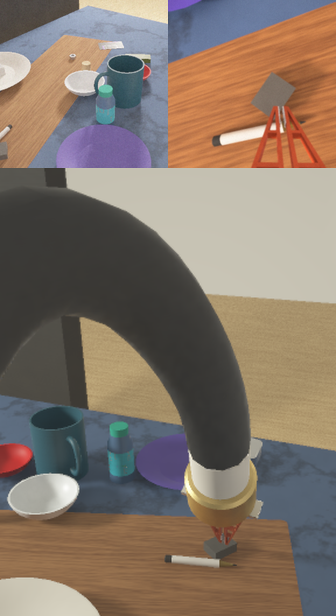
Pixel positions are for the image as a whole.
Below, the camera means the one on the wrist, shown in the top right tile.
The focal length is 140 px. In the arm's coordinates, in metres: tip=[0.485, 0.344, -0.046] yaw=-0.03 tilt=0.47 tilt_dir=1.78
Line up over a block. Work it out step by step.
Block: pixel (273, 94)
Where the gripper would land: (281, 106)
Error right in the picture ≈ -0.008 m
Error up in the picture ≈ 0.011 m
Picture right, in the arm's axes = (cos(yaw), sin(yaw)) = (cos(-0.03), sin(-0.03)) = (1.000, -0.030)
Picture up, in the arm's axes = (-sin(yaw), cos(yaw)) = (0.030, 1.000)
Move = error right × picture right + error up × picture up = -0.008 × (1.000, -0.030) + 0.011 × (0.030, 1.000) = (-0.008, 0.011) m
Target = tip + move = (0.485, 0.344) + (-0.008, 0.011) = (0.477, 0.355) m
Distance to move = √((-0.008)² + 0.011²) = 0.014 m
Lined up already (within 0.02 m)? 0.014 < 0.02, so yes
